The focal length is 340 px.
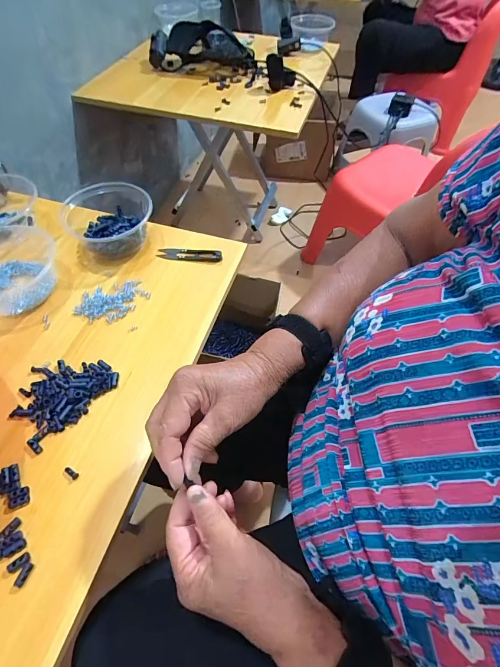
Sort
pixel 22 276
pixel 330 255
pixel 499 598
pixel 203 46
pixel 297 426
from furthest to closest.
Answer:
pixel 330 255 → pixel 203 46 → pixel 22 276 → pixel 297 426 → pixel 499 598

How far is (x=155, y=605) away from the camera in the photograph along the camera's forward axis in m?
0.32

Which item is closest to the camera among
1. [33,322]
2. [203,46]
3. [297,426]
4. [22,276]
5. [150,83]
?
[297,426]

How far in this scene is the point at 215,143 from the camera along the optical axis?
3.302 ft

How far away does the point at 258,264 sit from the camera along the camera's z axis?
127.1 cm

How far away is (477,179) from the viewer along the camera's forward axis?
0.743ft

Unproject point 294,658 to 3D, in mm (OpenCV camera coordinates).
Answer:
(28, 204, 208)

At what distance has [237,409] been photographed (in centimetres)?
27.8

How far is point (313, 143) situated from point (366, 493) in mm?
1500

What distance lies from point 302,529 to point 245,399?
0.14 meters

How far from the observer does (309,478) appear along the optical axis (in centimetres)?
30.4

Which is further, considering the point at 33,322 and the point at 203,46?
the point at 203,46

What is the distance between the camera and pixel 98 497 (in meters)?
0.34

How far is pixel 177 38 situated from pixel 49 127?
16.65 inches

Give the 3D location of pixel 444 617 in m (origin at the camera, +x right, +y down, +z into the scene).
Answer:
(0.096, 0.140, 0.165)

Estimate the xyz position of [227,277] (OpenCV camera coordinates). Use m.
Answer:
(-0.035, -0.084, 0.507)

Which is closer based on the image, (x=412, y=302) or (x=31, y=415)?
(x=412, y=302)

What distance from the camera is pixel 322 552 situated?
275 millimetres

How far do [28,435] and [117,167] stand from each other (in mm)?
1203

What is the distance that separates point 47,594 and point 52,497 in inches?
3.23

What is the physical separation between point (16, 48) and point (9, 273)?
2.004ft

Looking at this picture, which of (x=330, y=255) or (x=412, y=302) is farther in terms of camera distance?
(x=330, y=255)

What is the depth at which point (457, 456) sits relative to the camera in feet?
0.58
